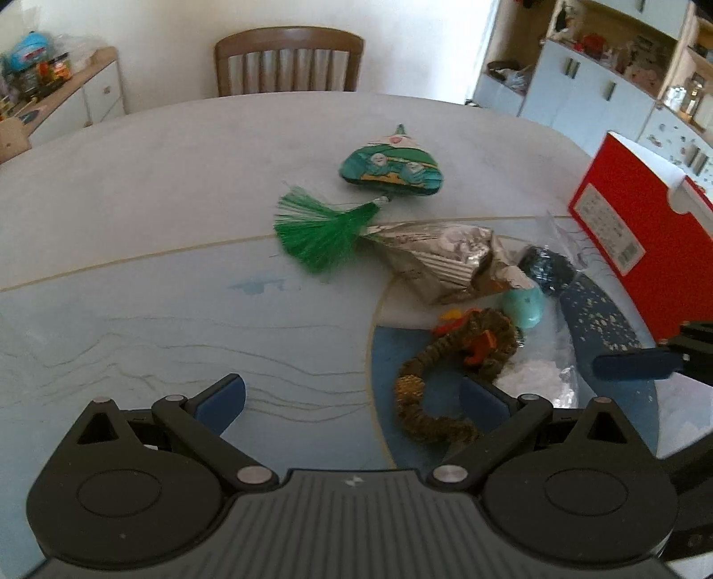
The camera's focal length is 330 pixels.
<question>Quick one: depth of the red box seen at 632,222?</question>
<answer>Approximately 23.6cm</answer>
<question>Determine the additional camera distance of the surface at 481,67 over the table seen at 156,187.</question>
<answer>Approximately 209.5cm</answer>
<question>Farther one, the green tassel seen at 321,232 or the surface at 382,210?</question>
<answer>The surface at 382,210</answer>
<question>I'm wondering how far the red box seen at 632,222 is from the green tassel seen at 321,232.</question>
<answer>Approximately 29.6cm</answer>
<question>How much is the distance from the table seen at 156,187 to the surface at 637,330?</question>
<answer>Approximately 46.0cm</answer>
<question>Guess how far the surface at 637,330 is from the lens.</question>
<answer>Approximately 22.4cm</answer>
<question>Tell me: the surface at 523,102 or the surface at 152,306, which is nearer the camera?</question>
<answer>The surface at 152,306</answer>
